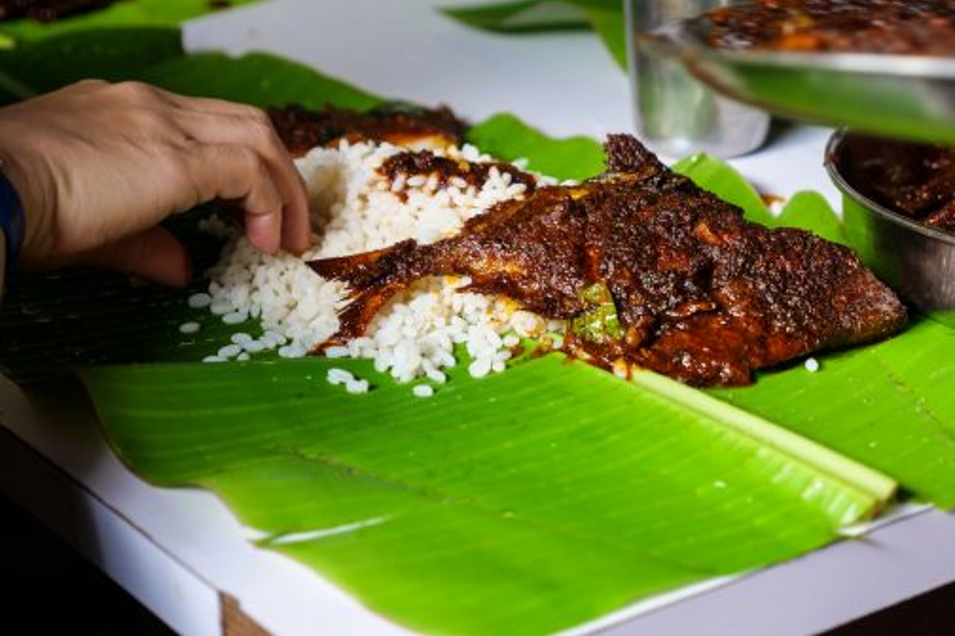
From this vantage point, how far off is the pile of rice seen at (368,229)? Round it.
Depth: 76 centimeters.
